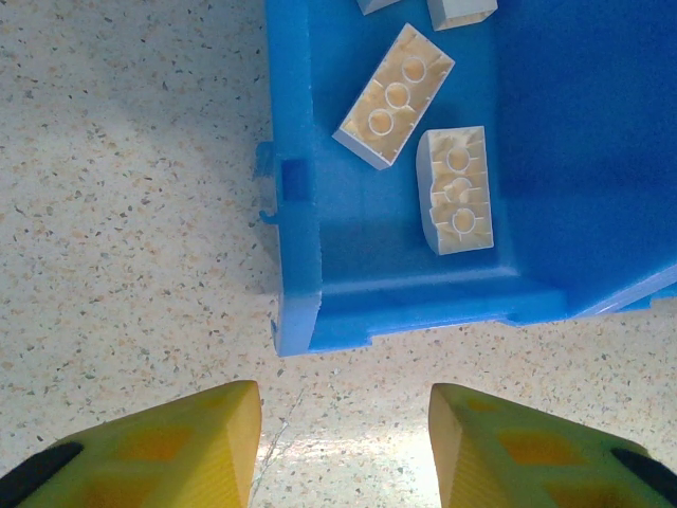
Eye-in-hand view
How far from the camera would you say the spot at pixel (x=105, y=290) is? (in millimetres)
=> Roughly 202 mm from the viewpoint.
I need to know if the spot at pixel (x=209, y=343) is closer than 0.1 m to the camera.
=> no
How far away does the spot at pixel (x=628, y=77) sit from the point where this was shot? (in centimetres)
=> Its depth is about 14.6 cm.
